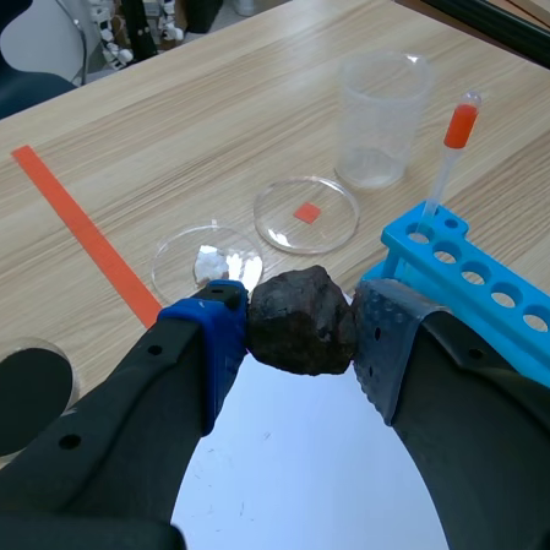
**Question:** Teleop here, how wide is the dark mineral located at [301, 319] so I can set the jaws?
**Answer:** 3.2 centimetres

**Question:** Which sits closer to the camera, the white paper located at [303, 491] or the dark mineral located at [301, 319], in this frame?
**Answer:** the dark mineral

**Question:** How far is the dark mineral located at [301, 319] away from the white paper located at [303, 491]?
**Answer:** 19.9 centimetres

